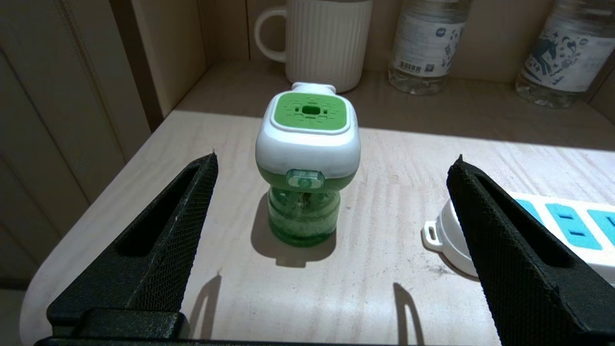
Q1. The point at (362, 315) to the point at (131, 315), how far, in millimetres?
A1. My estimate is 128 mm.

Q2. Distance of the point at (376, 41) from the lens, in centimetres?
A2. The depth is 38.0 cm.

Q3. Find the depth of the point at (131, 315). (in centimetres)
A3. 6.0 cm, roughly.

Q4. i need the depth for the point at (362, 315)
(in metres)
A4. That's 0.162 m.

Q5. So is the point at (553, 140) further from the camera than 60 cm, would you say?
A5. No.

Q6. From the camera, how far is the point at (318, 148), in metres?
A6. Roughly 0.137 m from the viewpoint.

